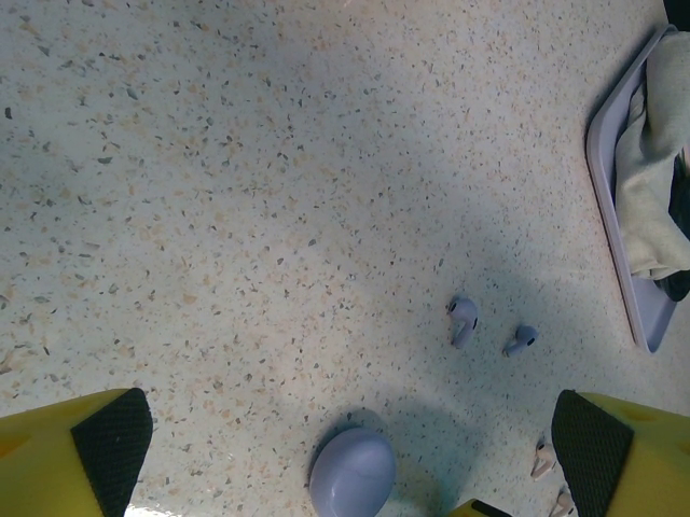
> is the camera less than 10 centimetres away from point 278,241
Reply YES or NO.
NO
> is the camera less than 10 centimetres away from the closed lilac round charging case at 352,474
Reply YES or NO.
NO
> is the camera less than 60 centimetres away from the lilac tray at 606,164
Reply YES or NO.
YES
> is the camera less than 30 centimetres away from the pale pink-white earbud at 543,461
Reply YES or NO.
NO
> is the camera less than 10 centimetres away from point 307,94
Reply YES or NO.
NO
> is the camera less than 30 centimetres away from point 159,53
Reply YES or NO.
YES
